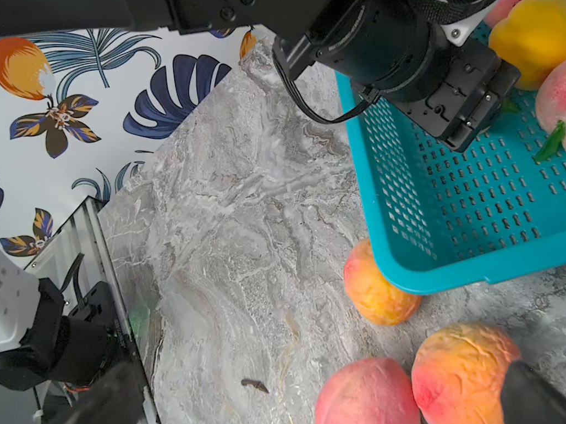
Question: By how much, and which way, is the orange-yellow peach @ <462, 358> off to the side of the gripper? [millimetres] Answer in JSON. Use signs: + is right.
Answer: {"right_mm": 85}

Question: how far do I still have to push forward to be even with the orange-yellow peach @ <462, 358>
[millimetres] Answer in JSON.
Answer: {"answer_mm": 96}

